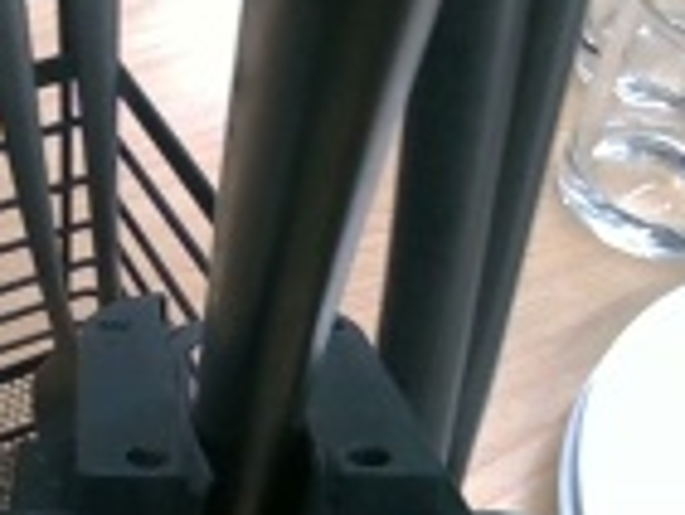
<question>Which one's further back, the spot at pixel (609, 230) or the spot at pixel (507, 216)? Reply in plain English.</question>
<answer>It would be the spot at pixel (609, 230).</answer>
<question>Does the spot at pixel (527, 279) lie beyond 0.8 meters of the camera? Yes or no?</question>
<answer>no</answer>
<question>Check whether the distance from the camera to the spot at pixel (595, 308) exceeds 0.88 meters. Yes or no?</question>
<answer>no</answer>
<question>The spot at pixel (677, 420) to the spot at pixel (595, 308), how far? Reply in plain English.</question>
<answer>Looks like 0.053 meters.</answer>
<question>From this vantage point, how far off is the spot at pixel (46, 274)? Reply in plain English.</question>
<answer>Depth: 0.211 meters.</answer>
<question>Which of the spot at pixel (677, 420) and the spot at pixel (41, 46) is at the greater distance from the camera? Reply in plain English.</question>
<answer>The more distant is the spot at pixel (41, 46).</answer>
